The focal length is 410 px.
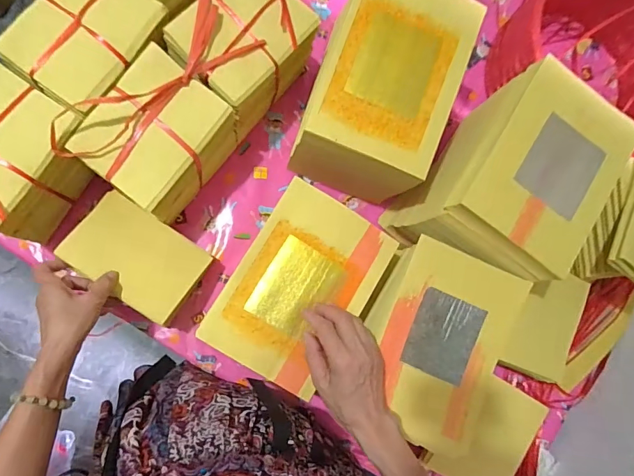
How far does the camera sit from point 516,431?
0.541m

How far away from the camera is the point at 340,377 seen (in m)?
0.409

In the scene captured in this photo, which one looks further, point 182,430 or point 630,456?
point 630,456

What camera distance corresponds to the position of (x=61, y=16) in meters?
0.486

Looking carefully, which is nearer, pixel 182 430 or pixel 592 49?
pixel 182 430

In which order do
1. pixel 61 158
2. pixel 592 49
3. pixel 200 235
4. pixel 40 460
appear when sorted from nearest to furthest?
pixel 40 460
pixel 61 158
pixel 200 235
pixel 592 49

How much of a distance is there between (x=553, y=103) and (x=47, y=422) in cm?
69.0

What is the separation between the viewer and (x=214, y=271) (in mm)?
609

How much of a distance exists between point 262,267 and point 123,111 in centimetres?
24.1

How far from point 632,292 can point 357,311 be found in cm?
55.0

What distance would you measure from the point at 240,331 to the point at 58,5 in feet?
1.398

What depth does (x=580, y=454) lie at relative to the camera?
605 millimetres

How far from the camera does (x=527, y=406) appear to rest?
545 millimetres

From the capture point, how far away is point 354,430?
1.318 feet

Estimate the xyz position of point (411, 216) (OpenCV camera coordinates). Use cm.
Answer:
(13.4, -2.6, 60.7)

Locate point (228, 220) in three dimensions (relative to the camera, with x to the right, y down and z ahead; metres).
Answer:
(-0.138, -0.022, 0.630)

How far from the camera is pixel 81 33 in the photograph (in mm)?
493

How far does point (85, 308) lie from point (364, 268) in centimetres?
33.5

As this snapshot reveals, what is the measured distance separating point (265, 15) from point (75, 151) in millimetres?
287

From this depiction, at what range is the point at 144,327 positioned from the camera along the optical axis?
58.3 centimetres

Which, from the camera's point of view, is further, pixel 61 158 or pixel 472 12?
pixel 472 12

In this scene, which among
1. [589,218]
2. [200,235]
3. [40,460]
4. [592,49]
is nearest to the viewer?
[40,460]

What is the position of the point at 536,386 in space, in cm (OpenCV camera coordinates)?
(36.0, 24.7, 66.7)
